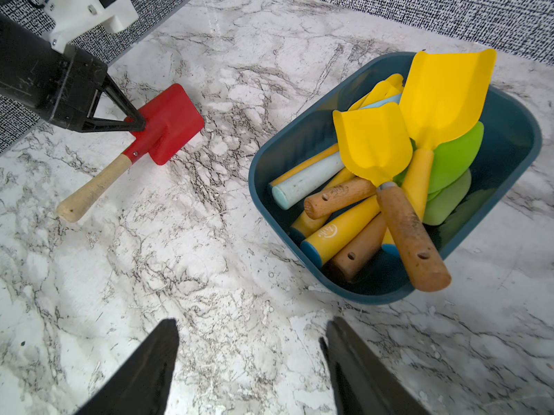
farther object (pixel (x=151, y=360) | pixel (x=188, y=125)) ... pixel (x=188, y=125)
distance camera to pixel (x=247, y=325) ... 22.8 centimetres
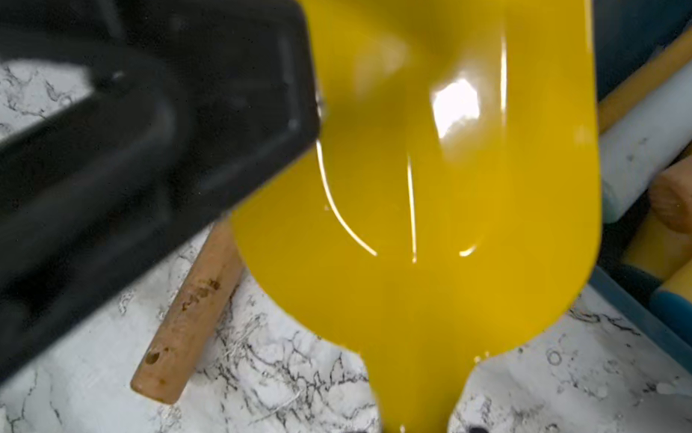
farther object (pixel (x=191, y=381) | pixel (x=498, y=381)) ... pixel (x=191, y=381)
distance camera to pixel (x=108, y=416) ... 27.2 centimetres
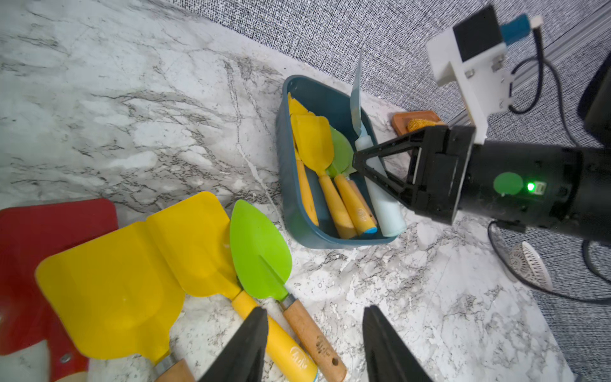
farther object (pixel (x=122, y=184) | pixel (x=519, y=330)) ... pixel (x=519, y=330)
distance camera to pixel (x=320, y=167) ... 32.1 centimetres
